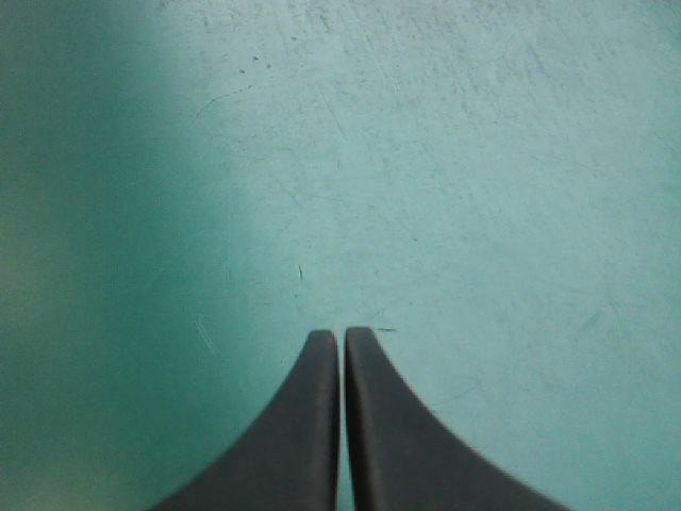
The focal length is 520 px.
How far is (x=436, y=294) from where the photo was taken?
0.262m

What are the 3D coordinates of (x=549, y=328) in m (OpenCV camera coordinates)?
(0.103, 0.048, 0.256)

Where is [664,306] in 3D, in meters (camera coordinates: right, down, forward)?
(0.163, 0.038, 0.264)

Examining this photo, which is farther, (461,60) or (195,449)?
(461,60)

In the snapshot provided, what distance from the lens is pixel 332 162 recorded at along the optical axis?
293mm

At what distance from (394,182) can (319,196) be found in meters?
0.042

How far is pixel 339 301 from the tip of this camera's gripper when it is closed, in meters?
0.139

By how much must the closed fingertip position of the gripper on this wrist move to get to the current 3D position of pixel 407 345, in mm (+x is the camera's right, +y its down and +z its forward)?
(32, 24, 131)

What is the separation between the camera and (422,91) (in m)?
0.316

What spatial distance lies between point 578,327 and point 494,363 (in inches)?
1.83

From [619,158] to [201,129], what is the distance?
23.7 cm

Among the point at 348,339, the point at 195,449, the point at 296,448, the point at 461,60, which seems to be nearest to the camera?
the point at 296,448

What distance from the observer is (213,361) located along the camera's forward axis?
0.804 feet

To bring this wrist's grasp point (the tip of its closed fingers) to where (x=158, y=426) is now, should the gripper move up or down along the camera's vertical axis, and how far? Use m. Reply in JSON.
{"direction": "down", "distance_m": 0.055}

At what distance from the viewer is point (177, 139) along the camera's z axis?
0.971 feet

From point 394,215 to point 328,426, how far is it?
0.206 meters

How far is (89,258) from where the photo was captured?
265 millimetres

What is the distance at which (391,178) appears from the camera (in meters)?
0.290

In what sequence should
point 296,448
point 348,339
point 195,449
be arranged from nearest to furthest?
1. point 296,448
2. point 348,339
3. point 195,449

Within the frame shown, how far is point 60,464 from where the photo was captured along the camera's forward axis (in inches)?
8.89

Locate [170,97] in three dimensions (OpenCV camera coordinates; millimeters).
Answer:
(-96, -77, 308)

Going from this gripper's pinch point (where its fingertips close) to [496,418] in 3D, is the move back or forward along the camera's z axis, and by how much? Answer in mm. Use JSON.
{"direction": "forward", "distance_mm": 118}

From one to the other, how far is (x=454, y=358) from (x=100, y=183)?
8.01 inches

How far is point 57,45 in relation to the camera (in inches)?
12.67

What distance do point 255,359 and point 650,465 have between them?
181mm

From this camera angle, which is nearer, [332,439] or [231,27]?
[332,439]

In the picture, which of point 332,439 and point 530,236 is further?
point 530,236
